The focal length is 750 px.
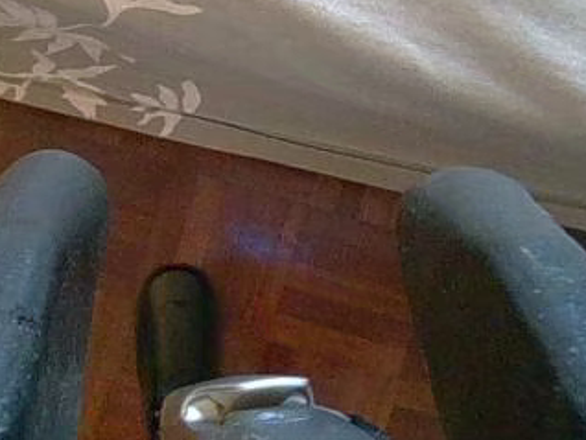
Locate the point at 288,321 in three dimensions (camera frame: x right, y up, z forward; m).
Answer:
(-0.007, -0.093, 0.703)

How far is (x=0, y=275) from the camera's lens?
67 millimetres

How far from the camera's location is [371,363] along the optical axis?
718mm

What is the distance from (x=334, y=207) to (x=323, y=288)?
0.249 ft

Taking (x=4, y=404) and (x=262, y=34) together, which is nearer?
(x=4, y=404)

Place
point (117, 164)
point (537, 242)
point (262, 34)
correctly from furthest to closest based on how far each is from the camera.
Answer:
point (117, 164)
point (262, 34)
point (537, 242)

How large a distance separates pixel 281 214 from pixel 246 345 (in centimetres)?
12.5

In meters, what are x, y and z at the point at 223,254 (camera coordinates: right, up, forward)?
(-0.066, -0.032, 0.689)

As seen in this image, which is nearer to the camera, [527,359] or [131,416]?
[527,359]

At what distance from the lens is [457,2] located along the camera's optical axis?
25.3 cm

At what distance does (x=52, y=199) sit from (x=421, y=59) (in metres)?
0.204

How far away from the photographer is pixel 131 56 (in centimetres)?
30.9

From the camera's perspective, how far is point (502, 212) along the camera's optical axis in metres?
0.088

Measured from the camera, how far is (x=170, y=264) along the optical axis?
681 millimetres

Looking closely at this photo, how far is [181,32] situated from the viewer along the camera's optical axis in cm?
26.6

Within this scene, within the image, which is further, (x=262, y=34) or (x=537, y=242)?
(x=262, y=34)

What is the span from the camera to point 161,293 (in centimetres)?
66.6

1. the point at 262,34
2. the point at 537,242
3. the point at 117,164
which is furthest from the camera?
the point at 117,164

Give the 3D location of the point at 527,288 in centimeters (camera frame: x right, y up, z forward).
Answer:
(2.2, -0.6, 7.6)

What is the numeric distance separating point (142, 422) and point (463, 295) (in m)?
0.645

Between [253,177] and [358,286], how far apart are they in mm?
141

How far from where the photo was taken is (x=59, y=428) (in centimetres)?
7.2
